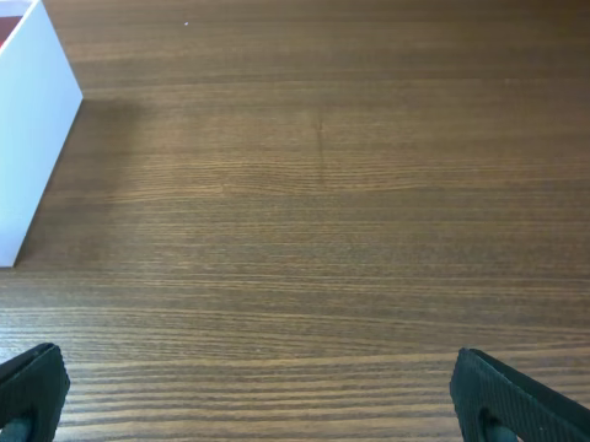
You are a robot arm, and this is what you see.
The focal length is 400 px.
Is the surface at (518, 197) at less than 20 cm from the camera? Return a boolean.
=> False
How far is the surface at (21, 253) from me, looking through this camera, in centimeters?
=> Around 24.9 cm
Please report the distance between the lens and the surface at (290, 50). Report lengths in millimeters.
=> Around 420 mm
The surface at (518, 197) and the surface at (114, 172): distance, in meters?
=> Around 0.299 m
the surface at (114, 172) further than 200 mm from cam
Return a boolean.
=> True
